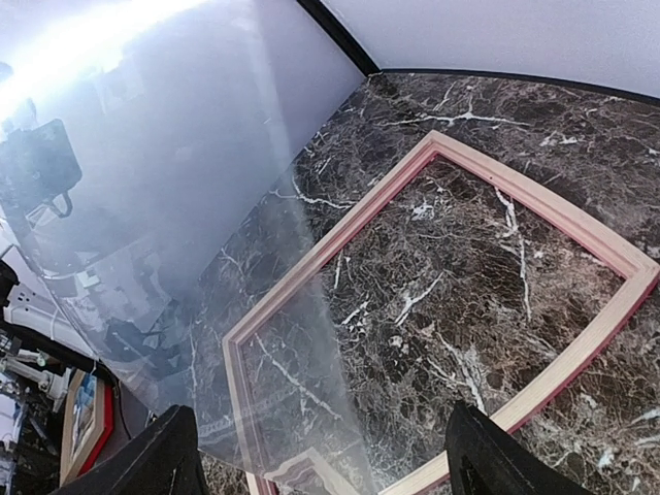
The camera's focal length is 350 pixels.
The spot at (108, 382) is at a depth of 787 millimeters.
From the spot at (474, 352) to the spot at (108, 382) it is 909 millimeters.
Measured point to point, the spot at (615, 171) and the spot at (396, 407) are 308 millimeters apart.
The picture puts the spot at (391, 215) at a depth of 440 millimeters.
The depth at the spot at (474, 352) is 275 millimeters.
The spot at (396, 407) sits 296 millimeters from the camera.
